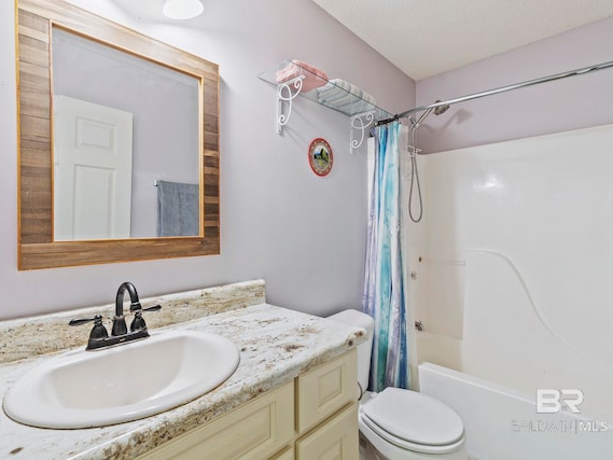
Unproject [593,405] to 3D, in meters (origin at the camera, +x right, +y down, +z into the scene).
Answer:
(1.56, 0.96, 1.80)

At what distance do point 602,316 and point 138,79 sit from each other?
8.34 ft

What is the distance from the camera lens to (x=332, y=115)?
6.00 ft

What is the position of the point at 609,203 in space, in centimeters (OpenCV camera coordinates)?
(167, -15, 183)

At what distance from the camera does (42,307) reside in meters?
0.90

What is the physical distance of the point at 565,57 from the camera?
2046mm

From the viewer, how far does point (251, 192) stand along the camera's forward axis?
4.64 feet

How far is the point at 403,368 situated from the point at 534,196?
1.35m

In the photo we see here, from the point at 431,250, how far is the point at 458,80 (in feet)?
4.22

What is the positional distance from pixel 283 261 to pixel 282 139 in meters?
0.58

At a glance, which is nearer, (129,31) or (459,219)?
(129,31)

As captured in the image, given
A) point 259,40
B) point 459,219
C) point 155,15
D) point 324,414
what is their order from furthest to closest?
point 459,219, point 259,40, point 155,15, point 324,414

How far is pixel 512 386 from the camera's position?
205cm

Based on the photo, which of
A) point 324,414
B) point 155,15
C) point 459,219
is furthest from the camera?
point 459,219

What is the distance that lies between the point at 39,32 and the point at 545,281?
262cm

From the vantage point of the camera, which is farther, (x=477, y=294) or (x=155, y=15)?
(x=477, y=294)

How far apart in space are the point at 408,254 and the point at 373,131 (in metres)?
0.83

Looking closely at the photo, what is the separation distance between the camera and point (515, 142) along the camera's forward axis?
2.12m

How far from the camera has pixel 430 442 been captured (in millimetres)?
1242

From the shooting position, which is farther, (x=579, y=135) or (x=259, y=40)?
(x=579, y=135)

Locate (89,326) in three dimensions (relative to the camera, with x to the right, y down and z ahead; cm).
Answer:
(-64, 29, 94)

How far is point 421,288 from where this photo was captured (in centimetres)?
247

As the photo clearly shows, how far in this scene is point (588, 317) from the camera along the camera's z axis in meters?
1.87
